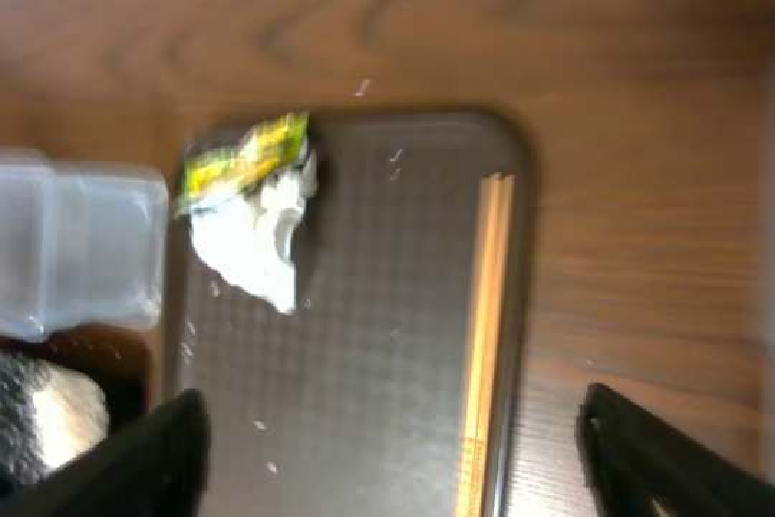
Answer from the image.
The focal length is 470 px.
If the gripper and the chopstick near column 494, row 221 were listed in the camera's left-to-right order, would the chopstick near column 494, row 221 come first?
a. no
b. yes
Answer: a.
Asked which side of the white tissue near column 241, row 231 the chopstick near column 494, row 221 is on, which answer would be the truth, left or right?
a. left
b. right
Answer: b.
